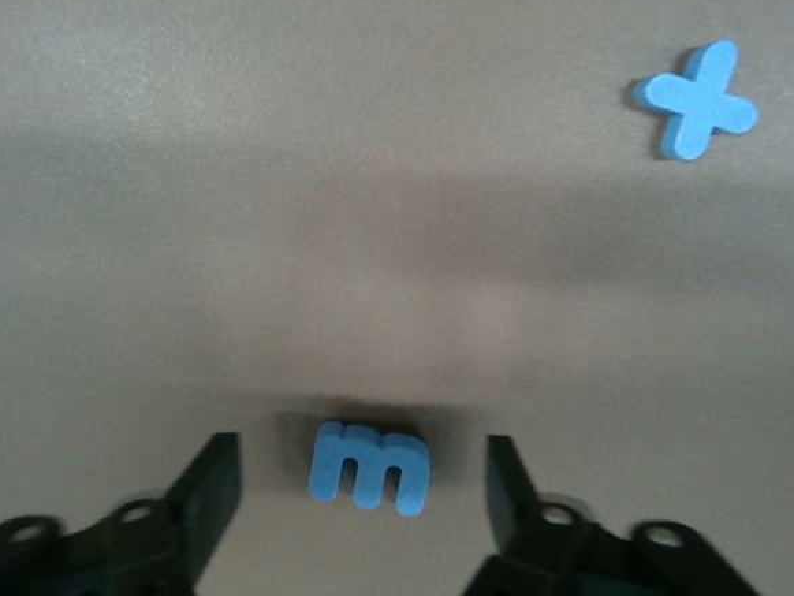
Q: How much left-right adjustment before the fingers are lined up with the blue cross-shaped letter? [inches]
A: 3.5 inches to the right
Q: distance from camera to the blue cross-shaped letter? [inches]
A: 5.3 inches
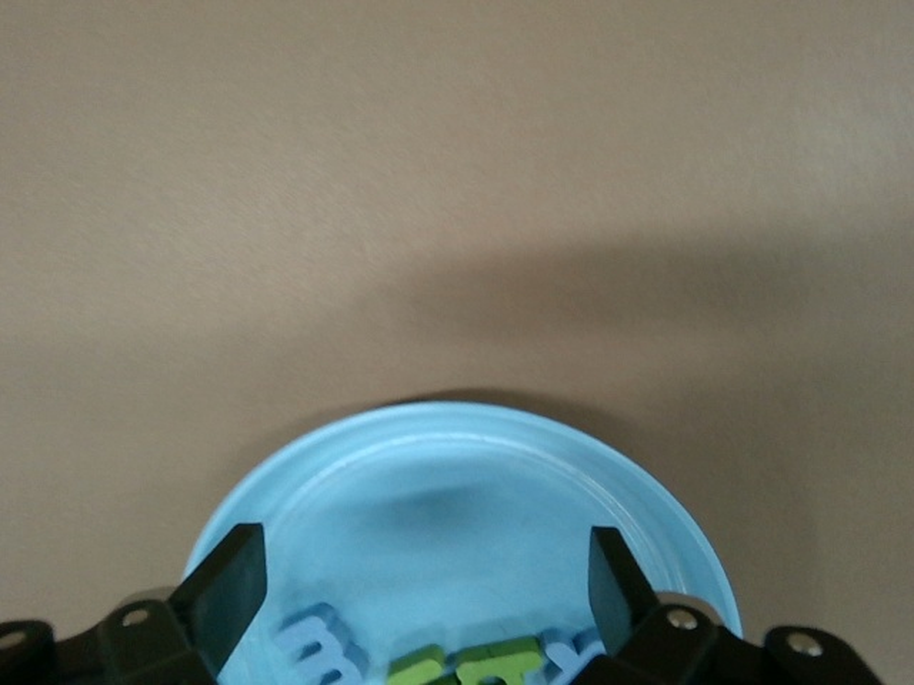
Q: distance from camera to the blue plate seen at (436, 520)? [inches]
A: 8.1 inches
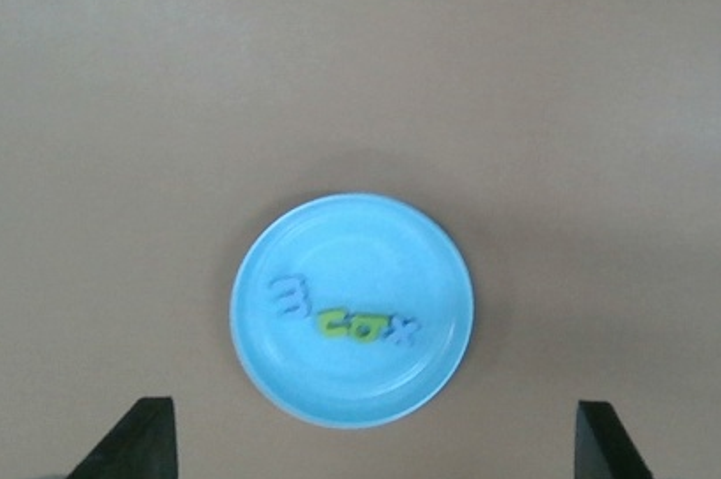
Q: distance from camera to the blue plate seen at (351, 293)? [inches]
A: 23.0 inches
